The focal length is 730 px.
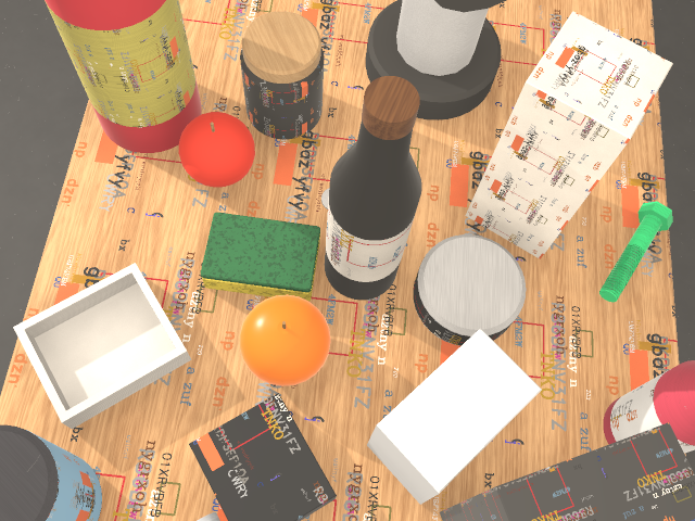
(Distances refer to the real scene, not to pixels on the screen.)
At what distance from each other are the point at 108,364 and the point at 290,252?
0.527 feet

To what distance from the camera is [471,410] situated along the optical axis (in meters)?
0.479

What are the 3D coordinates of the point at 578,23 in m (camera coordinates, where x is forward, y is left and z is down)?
(0.475, -0.150, -0.154)

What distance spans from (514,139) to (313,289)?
19.8 cm

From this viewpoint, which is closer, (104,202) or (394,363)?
(394,363)

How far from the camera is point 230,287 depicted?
577mm

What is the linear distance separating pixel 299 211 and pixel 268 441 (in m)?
0.198

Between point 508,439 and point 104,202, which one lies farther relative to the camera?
point 104,202

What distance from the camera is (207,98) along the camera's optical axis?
65.9cm

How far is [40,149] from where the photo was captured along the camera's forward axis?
1.469 metres

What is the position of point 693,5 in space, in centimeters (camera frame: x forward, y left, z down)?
(171.6, -81.5, -60.0)

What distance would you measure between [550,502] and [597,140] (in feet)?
0.735

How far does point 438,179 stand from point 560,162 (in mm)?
156

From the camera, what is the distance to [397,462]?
0.497 m

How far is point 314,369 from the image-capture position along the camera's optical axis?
20.76 inches

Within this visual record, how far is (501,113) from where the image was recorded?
0.670m

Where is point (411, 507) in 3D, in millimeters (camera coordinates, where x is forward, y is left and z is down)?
(531, -46, 179)

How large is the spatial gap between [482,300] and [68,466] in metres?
0.309

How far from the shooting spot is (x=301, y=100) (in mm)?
593

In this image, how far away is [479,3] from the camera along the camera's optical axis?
541mm
